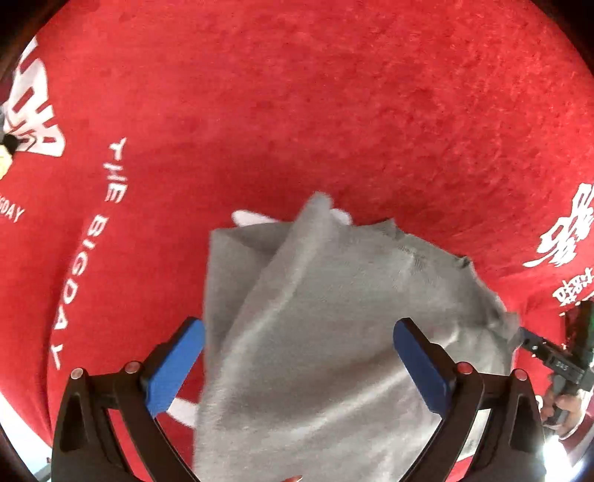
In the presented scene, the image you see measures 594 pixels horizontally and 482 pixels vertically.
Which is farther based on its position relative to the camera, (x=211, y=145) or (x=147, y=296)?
(x=147, y=296)

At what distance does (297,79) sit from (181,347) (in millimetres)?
144

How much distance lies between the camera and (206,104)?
0.115 meters

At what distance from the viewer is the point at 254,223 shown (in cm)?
21.1

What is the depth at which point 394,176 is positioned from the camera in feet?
0.495

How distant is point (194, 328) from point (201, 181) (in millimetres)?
128

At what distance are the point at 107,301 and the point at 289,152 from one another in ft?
0.755

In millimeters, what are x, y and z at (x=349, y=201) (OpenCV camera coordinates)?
(42, -42, 180)

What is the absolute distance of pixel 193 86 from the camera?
0.103 m

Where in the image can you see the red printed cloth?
(297, 110)

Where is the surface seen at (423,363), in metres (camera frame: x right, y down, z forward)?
(0.049, 0.044, 0.073)

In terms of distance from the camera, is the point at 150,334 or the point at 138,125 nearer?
the point at 138,125

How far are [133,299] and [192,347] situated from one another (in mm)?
149

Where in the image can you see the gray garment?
[334,333]

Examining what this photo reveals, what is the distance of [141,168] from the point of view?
16.5cm

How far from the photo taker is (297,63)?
9.0 cm

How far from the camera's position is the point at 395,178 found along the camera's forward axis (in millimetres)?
152

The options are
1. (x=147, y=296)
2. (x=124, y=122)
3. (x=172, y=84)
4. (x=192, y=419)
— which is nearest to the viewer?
(x=172, y=84)

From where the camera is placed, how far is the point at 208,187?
0.177 metres
